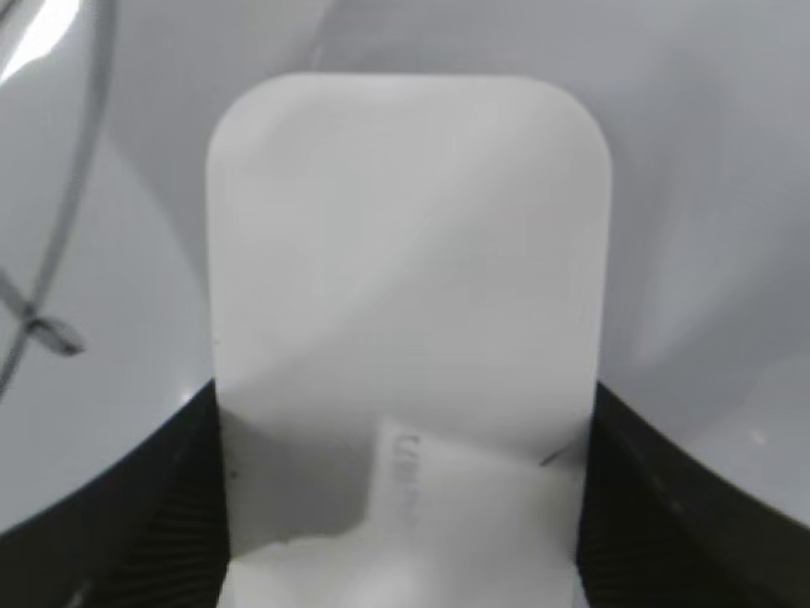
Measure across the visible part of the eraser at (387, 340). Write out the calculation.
Real span ≈ 5.9 cm
Edges: (213, 340), (599, 340)
Span in pixels = 599 − 213 = 386 px
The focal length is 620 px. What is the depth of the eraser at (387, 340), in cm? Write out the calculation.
Depth = focal length × real span / span in pixels = 620 × 5.9 / 386 = 9.5 cm
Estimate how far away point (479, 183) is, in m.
0.090
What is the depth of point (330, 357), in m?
0.096
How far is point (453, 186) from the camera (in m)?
0.090
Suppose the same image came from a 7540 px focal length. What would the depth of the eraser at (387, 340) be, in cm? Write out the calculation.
Depth = focal length × real span / span in pixels = 7540 × 5.9 / 386 = 115.2 cm
